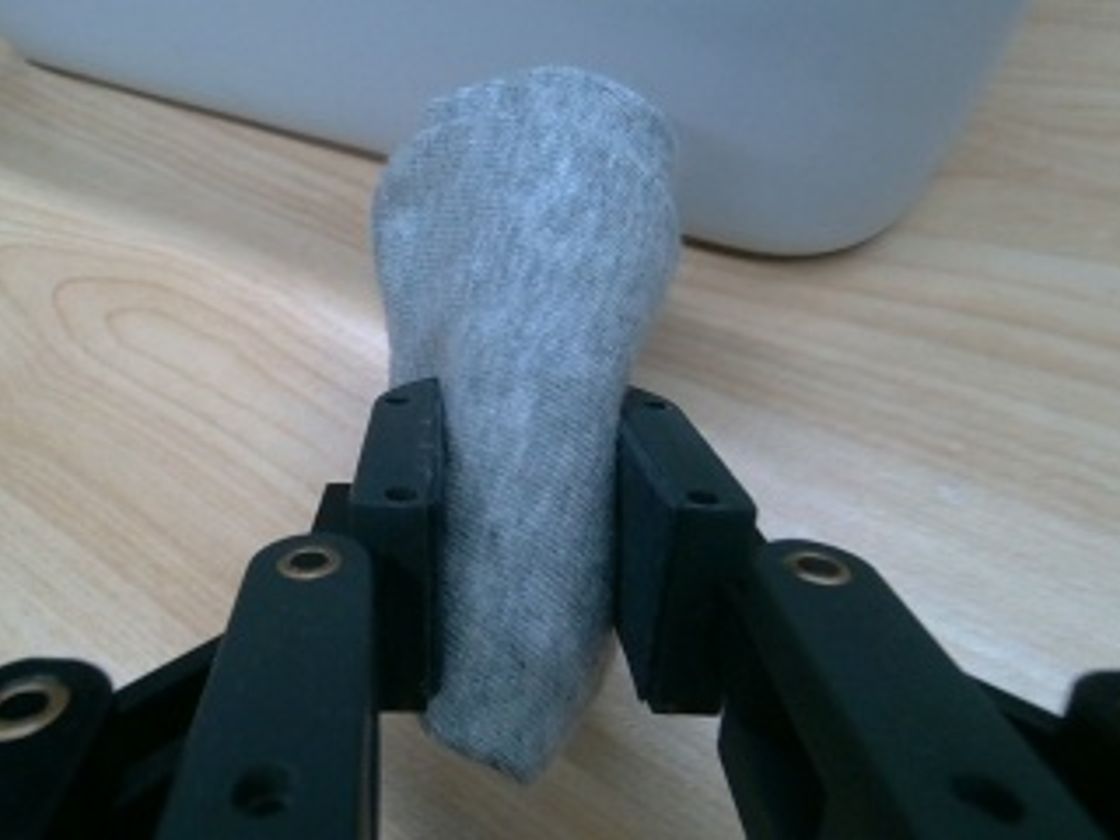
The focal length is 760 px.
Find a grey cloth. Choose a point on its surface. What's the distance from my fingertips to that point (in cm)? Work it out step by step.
Where the fingertips would meet: at (517, 464), depth ~ 11.2 cm
Grey cloth: at (523, 215), depth ~ 9.3 cm
Ahead = object depth - fingertip depth = 9.3 - 11.2 = -1.9 cm
Right of the fingertips ~ -0.1 cm
Down from the fingertips ~ -3.2 cm
Distance = sqrt(ahead**2 + right**2 + down**2) = sqrt((-1.9)**2 + (-0.1)**2 + (-3.2)**2) = 3.7 cm
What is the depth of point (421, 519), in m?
0.073
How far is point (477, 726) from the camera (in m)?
0.083
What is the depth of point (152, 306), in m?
0.185
